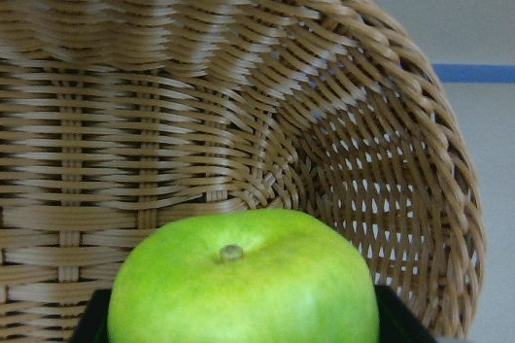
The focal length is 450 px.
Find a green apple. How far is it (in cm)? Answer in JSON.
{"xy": [253, 290], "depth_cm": 11.9}
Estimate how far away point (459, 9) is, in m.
0.245
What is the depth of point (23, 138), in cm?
19.4
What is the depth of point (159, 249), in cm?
13.9
